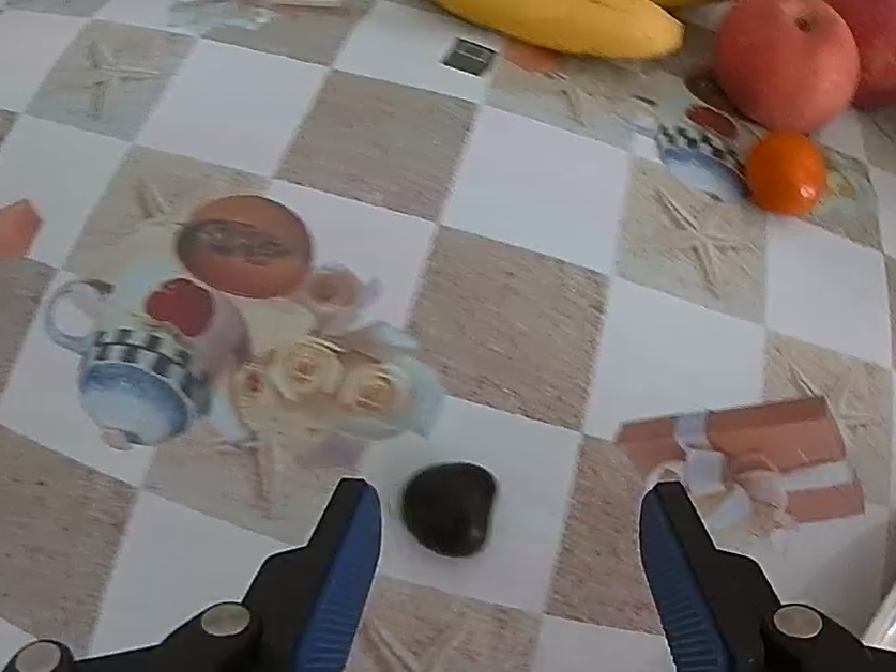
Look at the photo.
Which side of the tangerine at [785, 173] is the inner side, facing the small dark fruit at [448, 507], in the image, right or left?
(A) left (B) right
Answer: A
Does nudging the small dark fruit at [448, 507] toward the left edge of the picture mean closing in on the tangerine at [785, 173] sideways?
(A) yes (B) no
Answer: B
